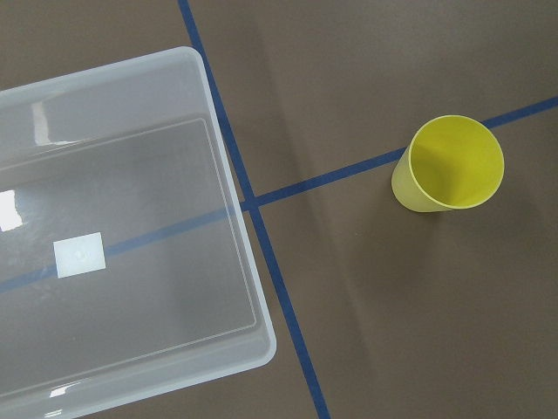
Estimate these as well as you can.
the small yellow cup at (448,166) distance from the frosted translucent box at (122,236):
32.0 cm
Euclidean distance the point at (125,152) to the point at (29,203):
10.3 cm
the frosted translucent box at (122,236) range from camera:
38.7 cm
depth to the small yellow cup at (448,166):
39.1 cm
